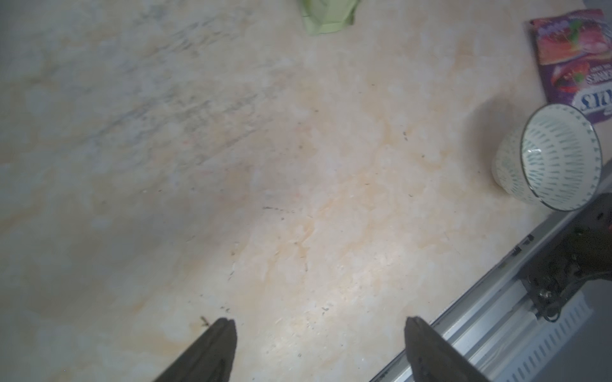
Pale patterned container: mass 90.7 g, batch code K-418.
**Check whether the point at [560, 158] sits less than 600 millimetres away from the jaw tips. True or false?**
true

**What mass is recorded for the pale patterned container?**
Its recorded mass is 90.7 g.

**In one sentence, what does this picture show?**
It shows a beige, marble-patterned surface seen from above, with a pale patterned cup-like container, a colourful packet and part of a green object near its edges, and dark gripper fingers at the bottom.

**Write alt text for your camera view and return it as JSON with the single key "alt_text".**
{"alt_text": "View from above of a mottled beige surface with a pale speckled cup, a red and purple packet, and dark gripper fingertips along the bottom edge."}

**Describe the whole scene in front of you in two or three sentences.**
A mostly bare beige surface with grey and tan marbling fills the view. On the right are a white or cream cup-like container with a dotted pattern and a red and purple packet, while part of a pale green object shows at the top. Metal rails and dark hardware run along the lower right, and two dark gripper fingertips reach in from the bottom.

